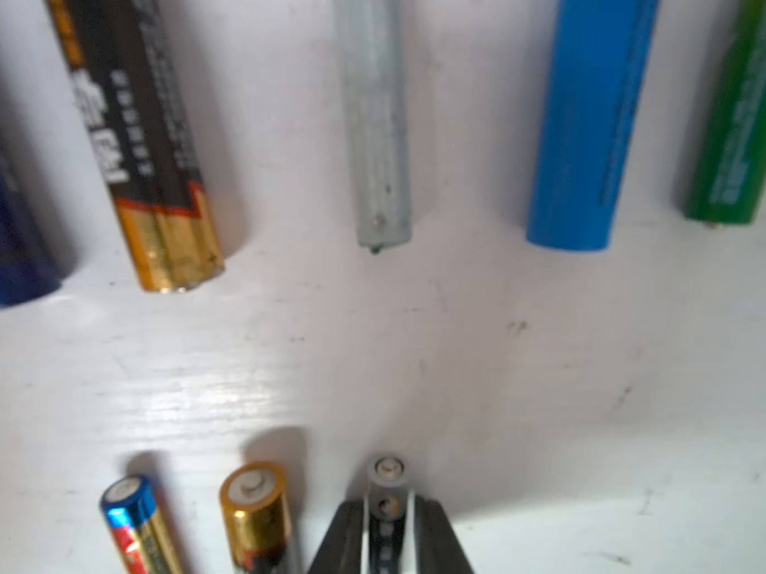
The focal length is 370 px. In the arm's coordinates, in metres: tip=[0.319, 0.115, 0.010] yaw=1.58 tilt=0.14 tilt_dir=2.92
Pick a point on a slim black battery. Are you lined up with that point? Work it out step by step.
Slim black battery: pixel (386, 555)
Where the gripper would land: (385, 521)
Error right in the picture ≈ 0.001 m
Error up in the picture ≈ 0.000 m
Picture right, in the arm's axes = (cos(yaw), sin(yaw)) = (cos(1.58), sin(1.58)) = (-0.009, 1.000)
Picture up, in the arm's axes = (-sin(yaw), cos(yaw)) = (-1.000, -0.009)
Move = error right × picture right + error up × picture up = 0.001 × (-0.009, 1.000) + 0.000 × (-1.000, -0.009) = (0.000, 0.001) m
Goal = tip + move = (0.319, 0.115) + (0.000, 0.001) = (0.319, 0.116) m
Length of the move = √(0.000² + 0.001²) = 0.001 m
Lined up (within 0.02 m)? 0.001 < 0.02, so yes
